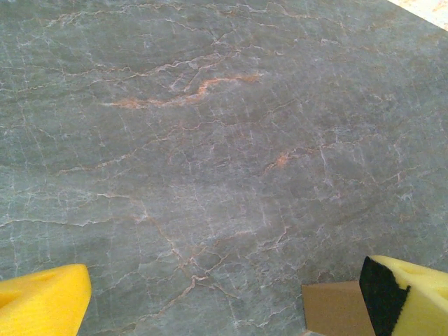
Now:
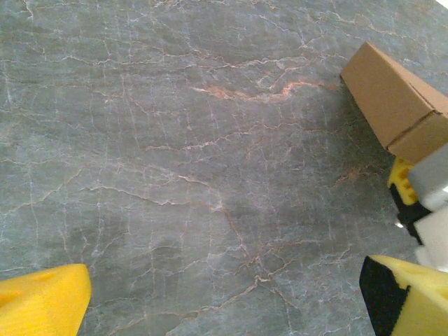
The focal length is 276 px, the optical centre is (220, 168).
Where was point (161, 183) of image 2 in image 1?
[79, 204]
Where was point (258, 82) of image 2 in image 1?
[172, 86]
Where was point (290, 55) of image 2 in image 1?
[202, 54]
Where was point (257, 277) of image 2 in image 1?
[194, 277]
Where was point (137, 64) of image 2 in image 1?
[36, 89]
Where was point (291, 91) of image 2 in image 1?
[208, 89]
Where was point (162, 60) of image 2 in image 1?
[63, 81]
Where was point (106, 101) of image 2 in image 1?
[5, 133]
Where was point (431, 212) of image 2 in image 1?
moved
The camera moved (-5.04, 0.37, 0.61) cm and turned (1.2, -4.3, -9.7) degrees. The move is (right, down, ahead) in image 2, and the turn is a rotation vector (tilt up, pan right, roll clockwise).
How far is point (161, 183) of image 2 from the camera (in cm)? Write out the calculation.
In image 1: (79, 204)
Lens distortion: small
Without the rotation = (79, 204) rotated by (-1.2, 4.3, 9.7) degrees = (100, 187)
Shift in x = 100 − 161 = -61 px
Pixels from centre = 100 − 220 = -120 px
Depth = (focal length × move right − pixels from centre × move ahead) / shift = (276 × (-5.04) − (-120) × 0.61) / (-61) = (-1391.04 − (-73.2)) / (-61) = -1317.84 / (-61) = 21.6 cm
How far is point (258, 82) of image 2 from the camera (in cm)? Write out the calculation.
In image 1: (172, 86)
Lens distortion: small
Without the rotation = (172, 86) rotated by (-1.2, 4.3, 9.7) degrees = (207, 88)
Shift in x = 207 − 258 = -51 px
Pixels from centre = 207 − 220 = -13 px
Depth = (focal length × move right − pixels from centre × move ahead) / shift = (276 × (-5.04) − (-13) × 0.61) / (-51) = (-1391.04 − (-7.93)) / (-51) = -1383.11 / (-51) = 27.1 cm
